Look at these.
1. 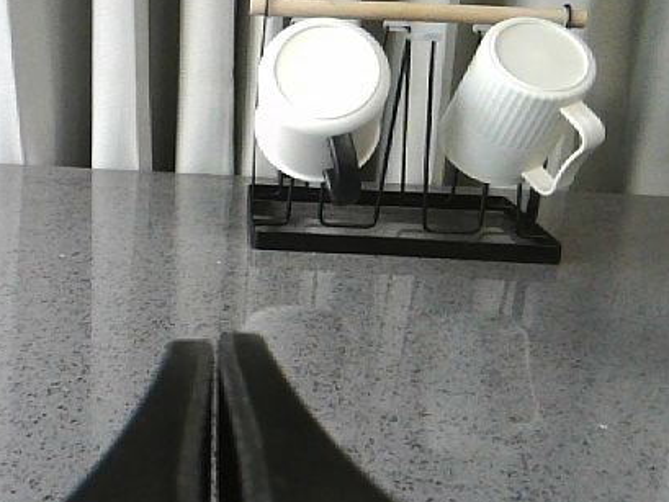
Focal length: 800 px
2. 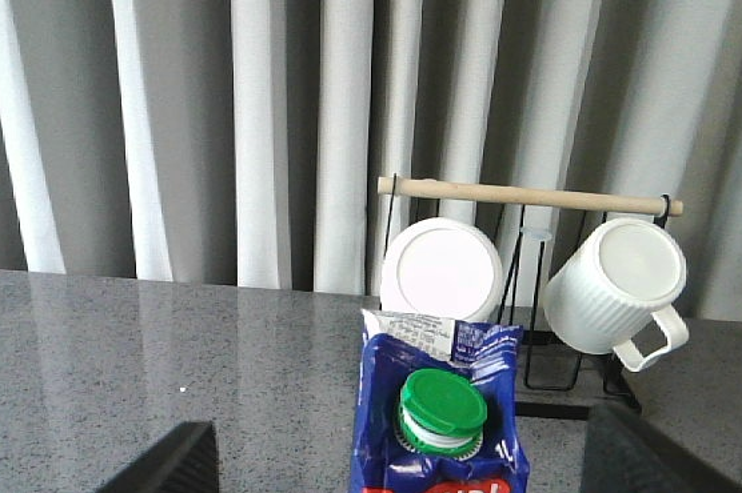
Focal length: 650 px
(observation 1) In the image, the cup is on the right.
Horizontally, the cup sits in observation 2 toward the right.
